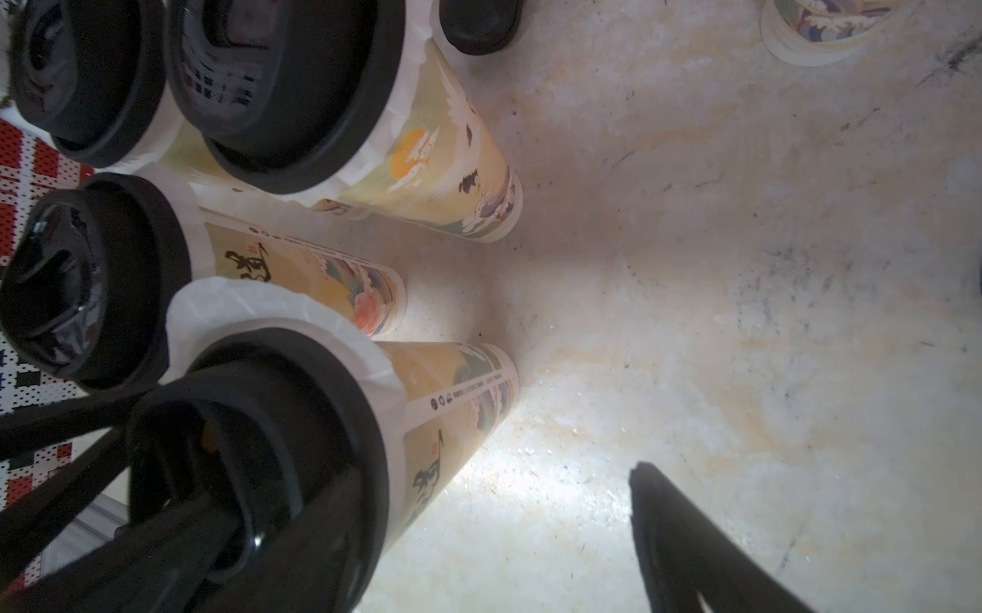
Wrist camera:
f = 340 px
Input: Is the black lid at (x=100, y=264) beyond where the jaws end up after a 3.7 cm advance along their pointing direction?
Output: yes
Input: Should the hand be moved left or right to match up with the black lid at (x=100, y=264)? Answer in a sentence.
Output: Aligning the TCP with the black lid at (x=100, y=264) requires a shift to the left.
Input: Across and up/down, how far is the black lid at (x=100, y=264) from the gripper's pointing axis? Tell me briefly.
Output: Shift 15.0 cm to the left and 4.2 cm up.
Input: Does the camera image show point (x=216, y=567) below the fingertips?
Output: Yes.
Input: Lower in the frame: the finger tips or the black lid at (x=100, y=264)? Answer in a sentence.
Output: The finger tips are lower in the frame.
